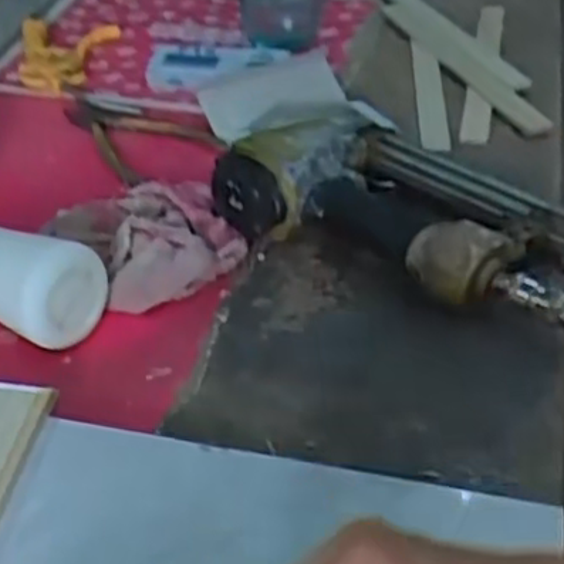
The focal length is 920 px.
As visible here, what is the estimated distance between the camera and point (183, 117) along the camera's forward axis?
2.640ft

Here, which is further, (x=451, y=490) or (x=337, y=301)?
(x=337, y=301)

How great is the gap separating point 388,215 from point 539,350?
14.1cm

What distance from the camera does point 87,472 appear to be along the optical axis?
0.452m

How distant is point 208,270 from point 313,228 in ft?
0.252

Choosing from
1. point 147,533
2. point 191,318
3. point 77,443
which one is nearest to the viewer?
point 147,533

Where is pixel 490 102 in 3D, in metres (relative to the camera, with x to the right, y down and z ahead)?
(0.179, -0.153, 0.825)

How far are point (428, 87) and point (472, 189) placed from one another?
318mm

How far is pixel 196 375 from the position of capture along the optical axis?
54.5cm

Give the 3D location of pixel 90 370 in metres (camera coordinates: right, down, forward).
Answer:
(-0.115, 0.052, 0.544)

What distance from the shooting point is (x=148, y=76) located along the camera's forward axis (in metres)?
0.856

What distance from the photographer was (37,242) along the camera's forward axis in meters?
0.552

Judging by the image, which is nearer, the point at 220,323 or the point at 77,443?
the point at 77,443

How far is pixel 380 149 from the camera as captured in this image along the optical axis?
688mm

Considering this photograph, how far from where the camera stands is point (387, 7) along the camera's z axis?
3.194 ft

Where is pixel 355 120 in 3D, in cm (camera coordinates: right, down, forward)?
(6.0, -13.2, 77.7)

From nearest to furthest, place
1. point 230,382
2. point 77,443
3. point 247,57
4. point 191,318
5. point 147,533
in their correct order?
point 147,533 → point 77,443 → point 230,382 → point 191,318 → point 247,57

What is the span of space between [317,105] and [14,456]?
432 mm

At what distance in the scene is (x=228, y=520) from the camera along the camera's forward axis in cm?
43.6

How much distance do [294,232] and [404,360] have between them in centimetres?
13.8

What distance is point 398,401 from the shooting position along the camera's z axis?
0.513m

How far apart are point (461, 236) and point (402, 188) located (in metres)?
0.103
